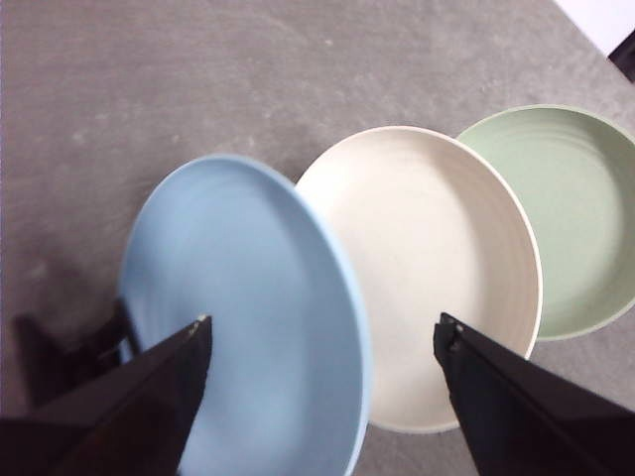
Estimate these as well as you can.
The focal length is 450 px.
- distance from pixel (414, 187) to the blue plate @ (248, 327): 0.149 m
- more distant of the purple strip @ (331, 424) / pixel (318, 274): no purple strip in view
